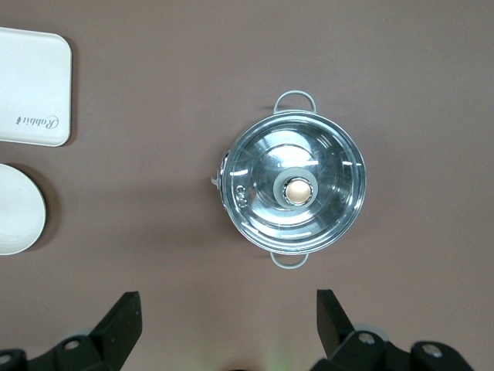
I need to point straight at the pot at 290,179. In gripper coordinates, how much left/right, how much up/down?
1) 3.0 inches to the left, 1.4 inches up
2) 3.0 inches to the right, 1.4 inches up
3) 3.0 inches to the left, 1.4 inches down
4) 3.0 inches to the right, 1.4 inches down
2
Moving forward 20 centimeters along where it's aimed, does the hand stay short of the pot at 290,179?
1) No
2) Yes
2
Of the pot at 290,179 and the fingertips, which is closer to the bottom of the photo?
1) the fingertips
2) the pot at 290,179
1
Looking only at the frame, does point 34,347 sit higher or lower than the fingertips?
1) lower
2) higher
1
